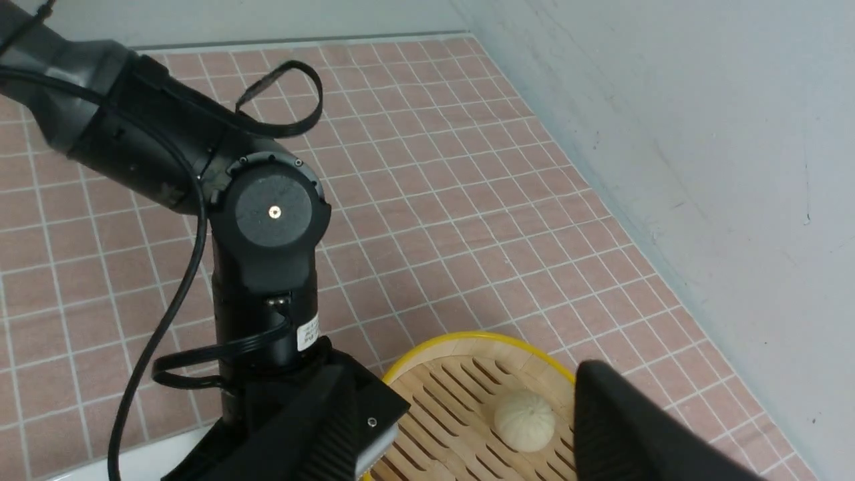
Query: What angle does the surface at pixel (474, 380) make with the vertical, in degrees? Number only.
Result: 86
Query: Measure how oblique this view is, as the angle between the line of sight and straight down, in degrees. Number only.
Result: 43
